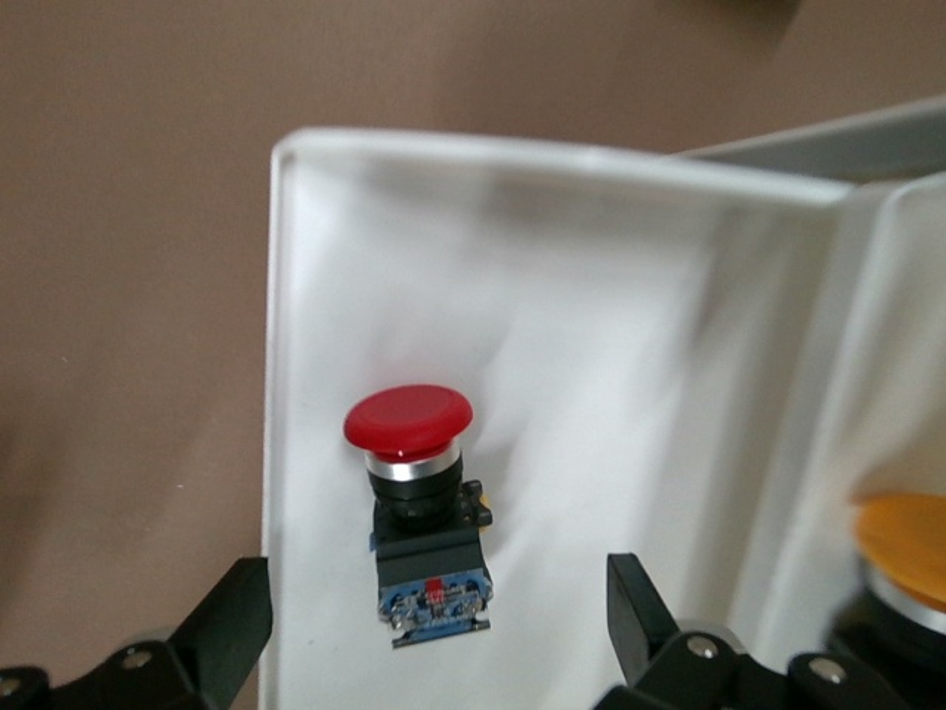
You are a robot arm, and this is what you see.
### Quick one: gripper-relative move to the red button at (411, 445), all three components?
left: 0.3 inches, up: 1.4 inches, forward: 0.1 inches

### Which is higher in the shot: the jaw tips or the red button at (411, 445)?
the red button at (411, 445)

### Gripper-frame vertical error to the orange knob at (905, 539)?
down: 1.0 inches

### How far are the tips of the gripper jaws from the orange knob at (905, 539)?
8.1 inches

